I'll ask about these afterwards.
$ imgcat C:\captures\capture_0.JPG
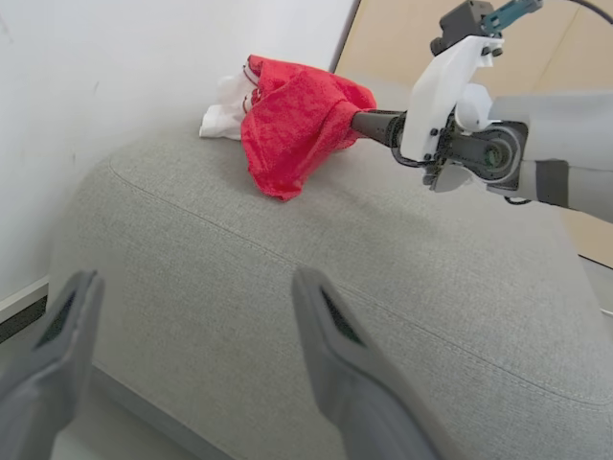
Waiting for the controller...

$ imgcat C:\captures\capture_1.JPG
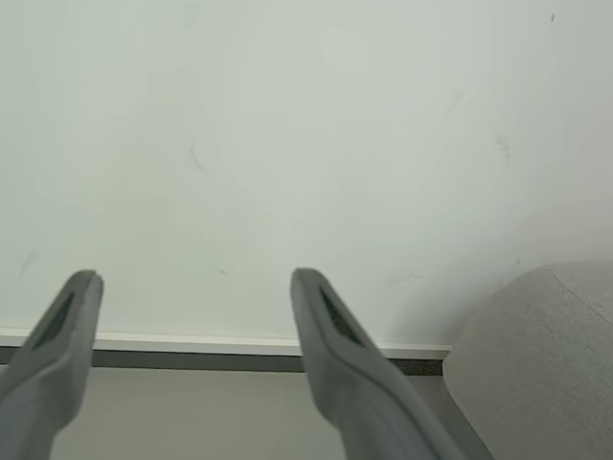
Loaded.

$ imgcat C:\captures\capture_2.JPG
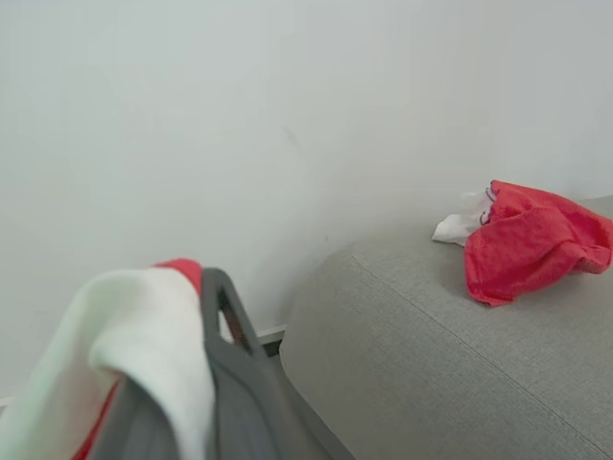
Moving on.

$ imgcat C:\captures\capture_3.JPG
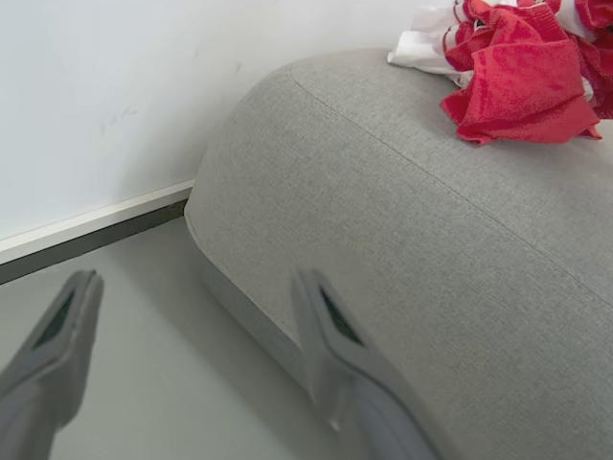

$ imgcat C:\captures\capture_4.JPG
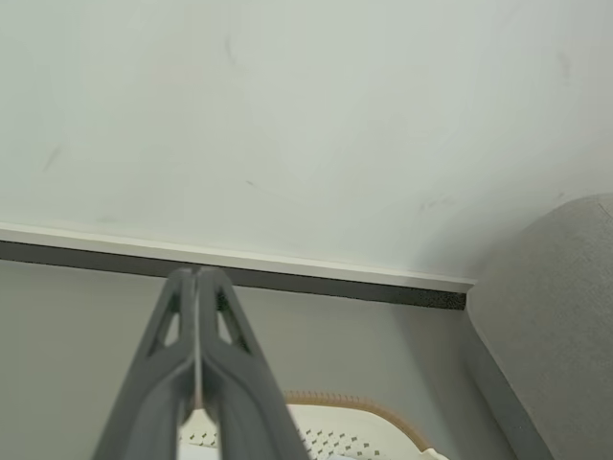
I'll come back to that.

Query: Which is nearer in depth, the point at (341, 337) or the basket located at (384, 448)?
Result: Between the point at (341, 337) and the basket located at (384, 448), the one closer to the camera is the basket located at (384, 448).
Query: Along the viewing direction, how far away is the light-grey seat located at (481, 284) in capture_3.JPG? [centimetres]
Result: From where the picture was taken, the light-grey seat located at (481, 284) in capture_3.JPG is about 41.2 centimeters away.
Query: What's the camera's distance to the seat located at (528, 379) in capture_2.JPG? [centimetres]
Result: Seen from the camera, the seat located at (528, 379) in capture_2.JPG lies at a depth of 52.1 centimeters.
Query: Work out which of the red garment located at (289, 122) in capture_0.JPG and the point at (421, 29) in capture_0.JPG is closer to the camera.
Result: Measured from the camera, the closer of the red garment located at (289, 122) in capture_0.JPG and the point at (421, 29) in capture_0.JPG is the red garment located at (289, 122) in capture_0.JPG.
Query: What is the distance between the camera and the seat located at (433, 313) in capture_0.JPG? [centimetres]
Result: The range from the camera to the seat located at (433, 313) in capture_0.JPG is 41.8 centimeters.
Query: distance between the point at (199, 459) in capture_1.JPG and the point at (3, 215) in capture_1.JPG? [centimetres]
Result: The distance from the point at (199, 459) in capture_1.JPG to the point at (3, 215) in capture_1.JPG is 43.0 centimeters.
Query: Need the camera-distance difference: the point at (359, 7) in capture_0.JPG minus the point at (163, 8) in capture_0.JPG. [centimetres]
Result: Compared with the point at (163, 8) in capture_0.JPG, the point at (359, 7) in capture_0.JPG is farther from the lens by 100.0 centimeters.
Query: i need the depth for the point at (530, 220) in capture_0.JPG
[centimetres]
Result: Along the camera's viewing axis, the point at (530, 220) in capture_0.JPG is 61.8 centimeters out.
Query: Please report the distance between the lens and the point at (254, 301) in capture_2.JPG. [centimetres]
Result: Measured from the camera, the point at (254, 301) in capture_2.JPG is 82.5 centimeters away.
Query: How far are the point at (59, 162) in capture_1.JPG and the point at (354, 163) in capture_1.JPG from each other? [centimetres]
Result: The vector from the point at (59, 162) in capture_1.JPG to the point at (354, 163) in capture_1.JPG has a length of 38.8 centimeters.
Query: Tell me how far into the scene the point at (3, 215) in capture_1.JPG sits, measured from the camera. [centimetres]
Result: As far as I can tell, the point at (3, 215) in capture_1.JPG is 53.2 centimeters from the camera.
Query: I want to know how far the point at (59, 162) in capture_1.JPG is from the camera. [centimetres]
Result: The point at (59, 162) in capture_1.JPG has a depth from the camera of 52.8 centimeters.
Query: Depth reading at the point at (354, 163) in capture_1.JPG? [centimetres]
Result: The distance between the camera and the point at (354, 163) in capture_1.JPG comes out to 67.1 centimeters.
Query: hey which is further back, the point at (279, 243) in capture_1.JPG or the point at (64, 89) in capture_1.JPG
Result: Between the point at (279, 243) in capture_1.JPG and the point at (64, 89) in capture_1.JPG, the object deeper in the scene is the point at (279, 243) in capture_1.JPG.
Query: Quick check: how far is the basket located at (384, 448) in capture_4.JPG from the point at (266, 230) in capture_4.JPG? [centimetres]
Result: Measured point to point, the basket located at (384, 448) in capture_4.JPG and the point at (266, 230) in capture_4.JPG are 35.9 centimeters apart.
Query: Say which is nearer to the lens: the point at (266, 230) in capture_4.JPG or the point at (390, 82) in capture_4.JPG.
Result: Between the point at (390, 82) in capture_4.JPG and the point at (266, 230) in capture_4.JPG, the nearer to the camera turns out to be the point at (390, 82) in capture_4.JPG.
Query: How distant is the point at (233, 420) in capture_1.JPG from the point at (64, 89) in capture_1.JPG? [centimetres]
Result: Measured in 3D, the distance from the point at (64, 89) in capture_1.JPG to the point at (233, 420) in capture_1.JPG is 53.1 centimeters.
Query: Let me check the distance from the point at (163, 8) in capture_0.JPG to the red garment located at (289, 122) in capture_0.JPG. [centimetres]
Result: The 3D distance between the point at (163, 8) in capture_0.JPG and the red garment located at (289, 122) in capture_0.JPG comes to 34.6 centimeters.
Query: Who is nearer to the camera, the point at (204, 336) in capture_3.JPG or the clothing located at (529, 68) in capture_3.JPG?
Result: Looking at the point at (204, 336) in capture_3.JPG and the clothing located at (529, 68) in capture_3.JPG, the camera sits closer to the clothing located at (529, 68) in capture_3.JPG.
